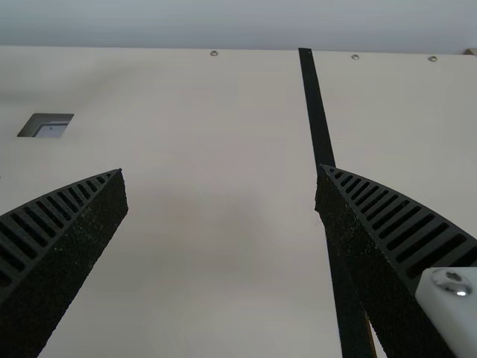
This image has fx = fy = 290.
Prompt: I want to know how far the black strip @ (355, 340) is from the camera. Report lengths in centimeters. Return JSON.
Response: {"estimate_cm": 24.3}

